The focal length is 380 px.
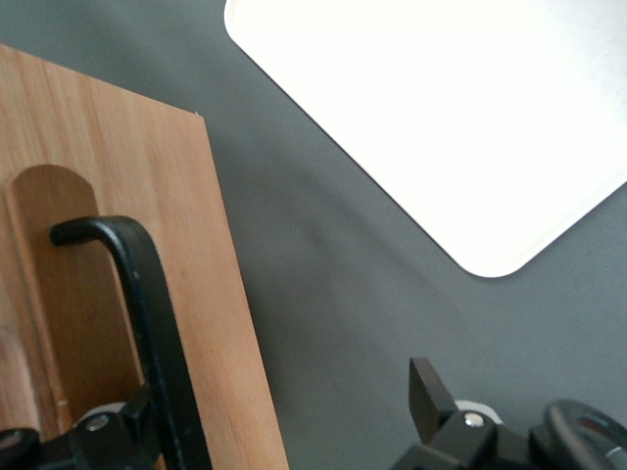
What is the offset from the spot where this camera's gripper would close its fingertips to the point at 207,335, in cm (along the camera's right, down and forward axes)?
(-5.0, 0.1, 4.8)

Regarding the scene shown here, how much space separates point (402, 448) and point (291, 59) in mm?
408

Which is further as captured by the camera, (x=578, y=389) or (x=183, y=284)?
(x=578, y=389)

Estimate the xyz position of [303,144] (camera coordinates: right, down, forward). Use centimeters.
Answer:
(-1.5, -9.2, 38.2)

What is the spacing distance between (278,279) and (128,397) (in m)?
0.266

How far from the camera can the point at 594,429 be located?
0.115m

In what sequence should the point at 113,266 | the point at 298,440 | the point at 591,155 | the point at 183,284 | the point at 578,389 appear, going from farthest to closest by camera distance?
1. the point at 298,440
2. the point at 578,389
3. the point at 591,155
4. the point at 183,284
5. the point at 113,266

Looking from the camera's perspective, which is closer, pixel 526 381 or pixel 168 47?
pixel 526 381

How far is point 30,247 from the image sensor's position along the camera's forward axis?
0.125m

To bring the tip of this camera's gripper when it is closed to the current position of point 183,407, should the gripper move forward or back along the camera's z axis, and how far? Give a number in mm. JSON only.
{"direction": "back", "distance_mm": 39}

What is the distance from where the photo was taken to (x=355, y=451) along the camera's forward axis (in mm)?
398

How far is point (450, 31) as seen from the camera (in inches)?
12.81

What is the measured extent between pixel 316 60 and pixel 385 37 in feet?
0.222

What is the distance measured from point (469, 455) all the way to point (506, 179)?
290mm

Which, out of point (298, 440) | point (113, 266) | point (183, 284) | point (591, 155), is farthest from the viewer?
point (298, 440)

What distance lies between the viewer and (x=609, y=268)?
30.6cm

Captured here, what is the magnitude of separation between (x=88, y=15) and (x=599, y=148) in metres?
0.564

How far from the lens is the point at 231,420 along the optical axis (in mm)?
201

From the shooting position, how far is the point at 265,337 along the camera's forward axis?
0.421 meters

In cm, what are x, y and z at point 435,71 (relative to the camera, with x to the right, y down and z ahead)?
(10.4, -14.5, 33.2)

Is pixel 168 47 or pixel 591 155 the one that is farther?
pixel 168 47

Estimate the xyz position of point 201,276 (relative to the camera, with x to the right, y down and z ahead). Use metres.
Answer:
(-0.065, 0.023, 0.211)

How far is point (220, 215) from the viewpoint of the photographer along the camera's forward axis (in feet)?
0.814

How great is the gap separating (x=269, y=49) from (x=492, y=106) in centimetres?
22.1

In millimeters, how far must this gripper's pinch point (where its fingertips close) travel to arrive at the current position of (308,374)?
270

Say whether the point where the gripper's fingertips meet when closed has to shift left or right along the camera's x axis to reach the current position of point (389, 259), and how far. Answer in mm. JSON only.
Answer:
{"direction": "right", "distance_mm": 78}

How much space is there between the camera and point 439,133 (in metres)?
0.336
